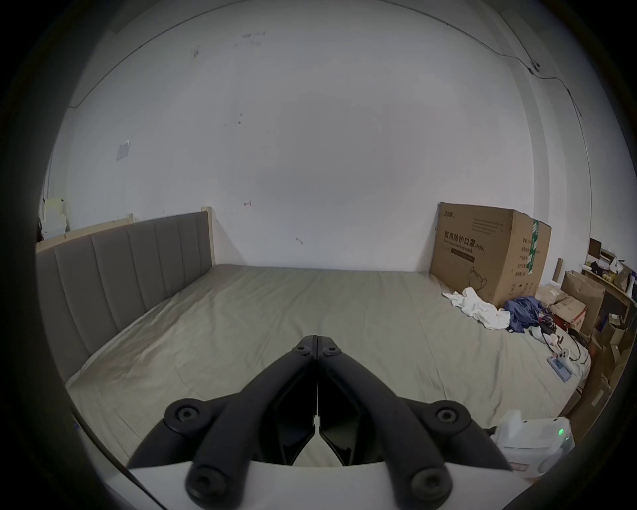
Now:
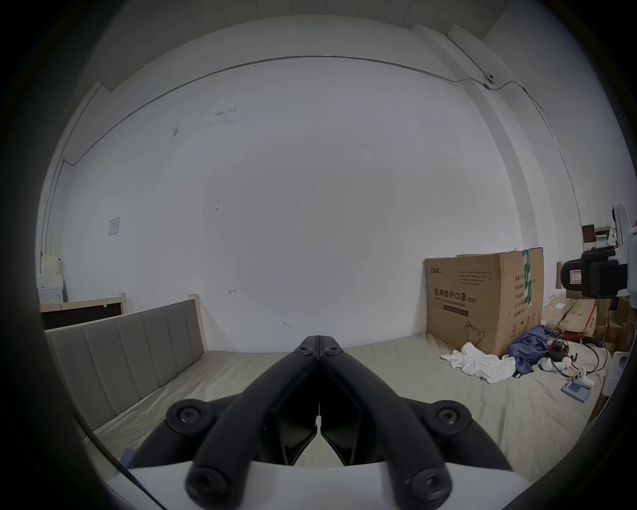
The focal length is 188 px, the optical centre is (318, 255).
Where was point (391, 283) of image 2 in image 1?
[405, 216]
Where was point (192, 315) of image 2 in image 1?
[204, 227]
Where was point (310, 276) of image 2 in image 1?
[329, 194]
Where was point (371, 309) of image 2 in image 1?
[382, 237]
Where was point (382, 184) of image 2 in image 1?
[411, 122]
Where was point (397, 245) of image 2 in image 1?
[417, 182]
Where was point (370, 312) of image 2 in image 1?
[381, 240]
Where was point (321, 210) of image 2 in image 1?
[348, 133]
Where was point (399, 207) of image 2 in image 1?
[425, 147]
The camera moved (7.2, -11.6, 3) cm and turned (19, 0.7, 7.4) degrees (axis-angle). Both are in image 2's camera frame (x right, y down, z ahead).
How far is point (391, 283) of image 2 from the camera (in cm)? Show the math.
Same point in image 1: (405, 216)
Lens distortion: too large to triangulate
Depth ≈ 110.3 cm
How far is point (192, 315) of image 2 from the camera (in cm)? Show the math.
Same point in image 1: (204, 227)
Lens distortion: too large to triangulate
Depth ≈ 94.7 cm
